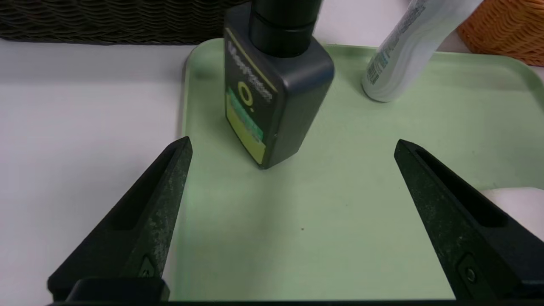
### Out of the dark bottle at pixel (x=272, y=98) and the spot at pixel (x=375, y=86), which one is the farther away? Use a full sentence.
Of the two, the dark bottle at pixel (x=272, y=98) and the spot at pixel (x=375, y=86), the farther is the spot at pixel (x=375, y=86).

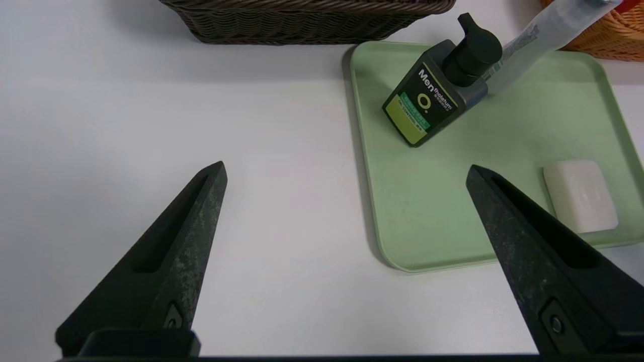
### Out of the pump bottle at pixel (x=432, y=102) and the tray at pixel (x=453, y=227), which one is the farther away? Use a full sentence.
Of the two, the pump bottle at pixel (x=432, y=102) and the tray at pixel (x=453, y=227), the farther is the tray.

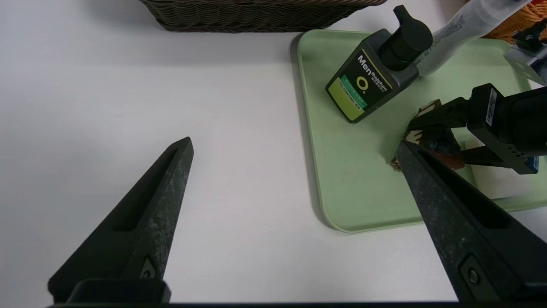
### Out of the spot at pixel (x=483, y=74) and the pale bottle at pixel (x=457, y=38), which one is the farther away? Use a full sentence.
Of the two, the spot at pixel (x=483, y=74) and the pale bottle at pixel (x=457, y=38), the farther is the spot at pixel (x=483, y=74).

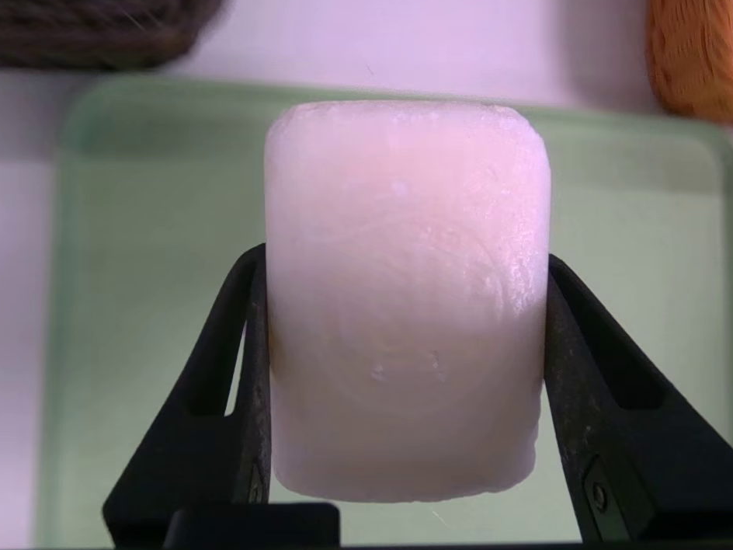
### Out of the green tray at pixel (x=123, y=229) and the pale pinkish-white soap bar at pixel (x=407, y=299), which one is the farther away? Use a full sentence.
Of the two, the green tray at pixel (x=123, y=229) and the pale pinkish-white soap bar at pixel (x=407, y=299), the farther is the green tray.

